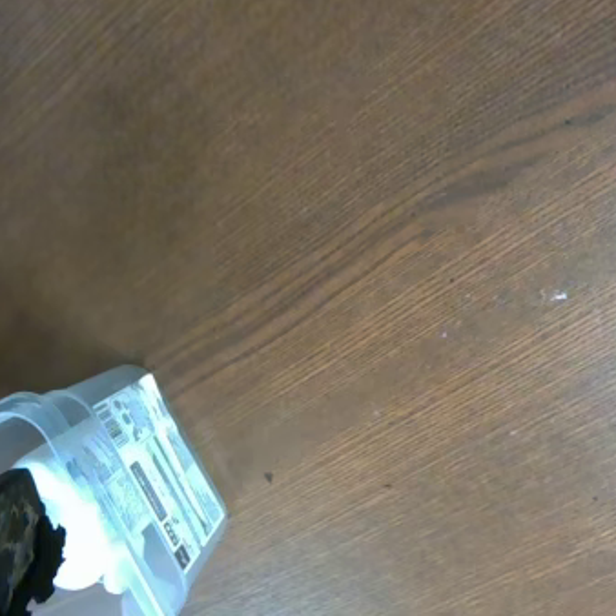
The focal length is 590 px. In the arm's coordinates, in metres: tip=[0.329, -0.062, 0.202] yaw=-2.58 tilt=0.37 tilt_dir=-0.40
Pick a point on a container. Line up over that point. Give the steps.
Container: at (93, 434)
Going straight down, the gripper lands at: (416, 302)
Error right in the image ≈ -0.139 m
Error up in the image ≈ -0.056 m
Image right, in the arm's axes = (cos(yaw), sin(yaw)) = (cos(-2.58), sin(-2.58)) = (-0.846, -0.533)
Image up, in the arm's axes = (-sin(yaw), cos(yaw)) = (0.533, -0.846)
Move = error right × image right + error up × image up = -0.139 × (-0.846, -0.533) + (-0.056) × (0.533, -0.846) = (0.088, 0.121) m
Target = tip + move = (0.329, -0.062) + (0.088, 0.121) = (0.417, 0.059) m
Distance to move = √(0.088² + 0.121²) = 0.150 m
Lined up to begin with (within 0.02 m)? 0.150 ≥ 0.02, so no
